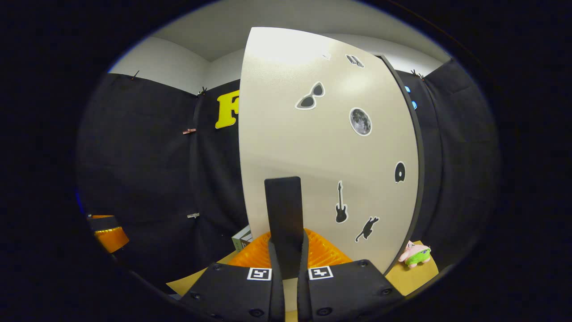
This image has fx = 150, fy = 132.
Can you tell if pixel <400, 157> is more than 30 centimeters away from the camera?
No
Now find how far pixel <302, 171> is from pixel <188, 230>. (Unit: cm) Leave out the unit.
103.0
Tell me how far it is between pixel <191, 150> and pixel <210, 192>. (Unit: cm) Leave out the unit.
33.7
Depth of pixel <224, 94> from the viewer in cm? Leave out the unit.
77.7
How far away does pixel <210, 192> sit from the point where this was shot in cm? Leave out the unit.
81.9
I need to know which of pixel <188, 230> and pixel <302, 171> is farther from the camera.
pixel <188, 230>
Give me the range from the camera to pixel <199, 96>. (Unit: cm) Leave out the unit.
78.4
